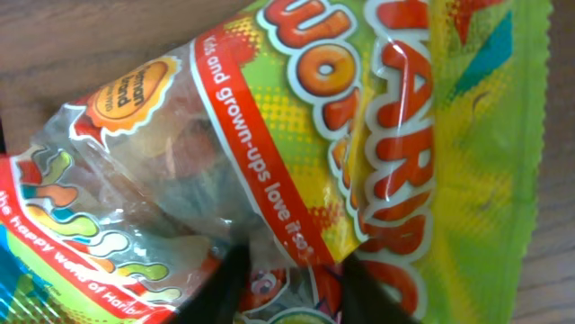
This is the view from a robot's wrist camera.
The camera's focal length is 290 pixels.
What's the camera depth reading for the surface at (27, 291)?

3.7 inches.

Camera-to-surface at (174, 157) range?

3.2 inches.

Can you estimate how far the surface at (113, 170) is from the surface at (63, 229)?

1.0 inches.

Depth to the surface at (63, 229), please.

3.4 inches.

